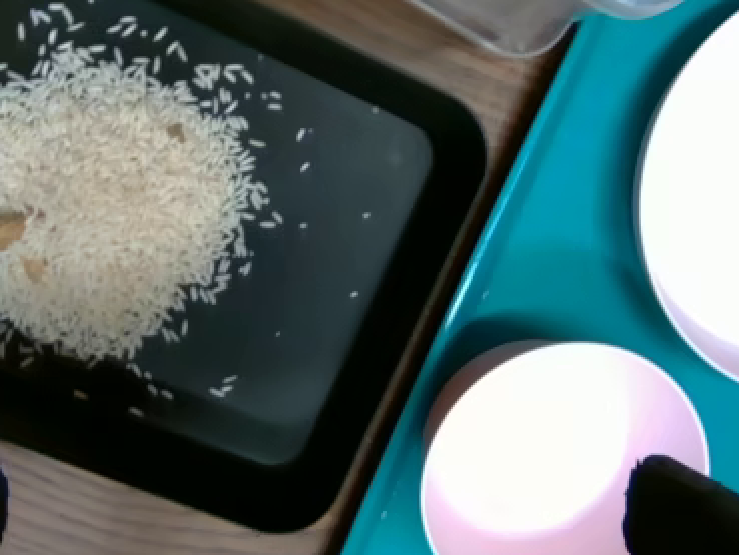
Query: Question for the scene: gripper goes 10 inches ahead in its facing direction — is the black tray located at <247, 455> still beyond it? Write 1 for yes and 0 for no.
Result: 0
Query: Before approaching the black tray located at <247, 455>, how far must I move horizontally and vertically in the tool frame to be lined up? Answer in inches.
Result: left by 1.2 inches and down by 5.5 inches
